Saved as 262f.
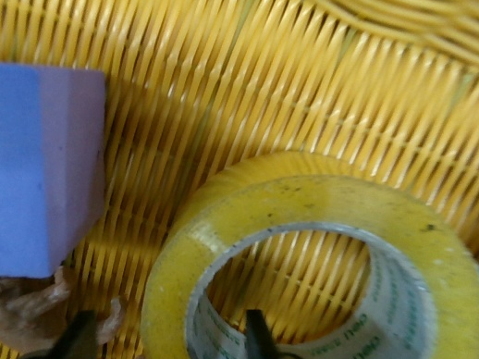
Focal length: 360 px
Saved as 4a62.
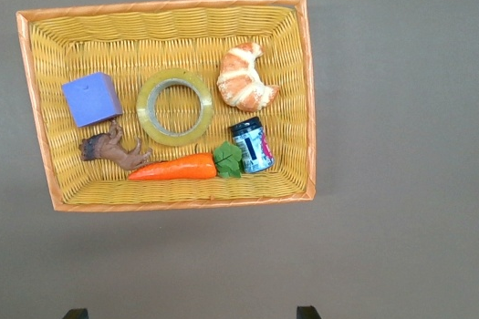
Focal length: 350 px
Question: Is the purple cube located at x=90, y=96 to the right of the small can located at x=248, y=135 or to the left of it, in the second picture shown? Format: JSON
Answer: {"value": "left"}

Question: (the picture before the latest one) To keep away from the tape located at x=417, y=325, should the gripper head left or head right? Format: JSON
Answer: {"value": "left"}

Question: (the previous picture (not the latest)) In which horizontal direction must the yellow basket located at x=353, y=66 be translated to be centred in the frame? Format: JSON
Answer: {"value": "left"}

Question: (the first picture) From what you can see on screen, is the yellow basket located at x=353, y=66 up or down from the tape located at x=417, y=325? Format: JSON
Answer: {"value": "up"}

